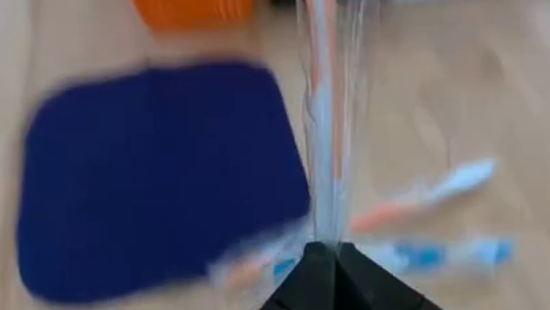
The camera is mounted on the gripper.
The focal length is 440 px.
Find the real distance, not the image one, between pixel 407,109 and pixel 175,260.
[1] 198 millimetres
[2] 405 millimetres
Answer: 1
Is pixel 229,268 further back in the scene than pixel 343,261?
[1] Yes
[2] No
Answer: 1
How much distance separates the camera from pixel 175,260?
[1] 33 millimetres
[2] 132 millimetres
[3] 66 millimetres
[4] 262 millimetres
Answer: 4
Is pixel 149,90 or pixel 526,164 the nearer one?
[1] pixel 526,164
[2] pixel 149,90
Answer: 1
